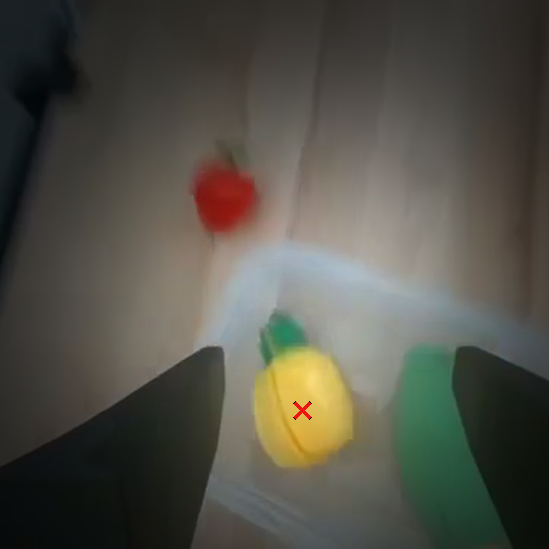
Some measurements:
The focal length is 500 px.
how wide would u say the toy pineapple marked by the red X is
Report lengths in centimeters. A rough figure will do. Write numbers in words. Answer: five centimetres
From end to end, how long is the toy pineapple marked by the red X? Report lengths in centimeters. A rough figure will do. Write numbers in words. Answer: seven centimetres
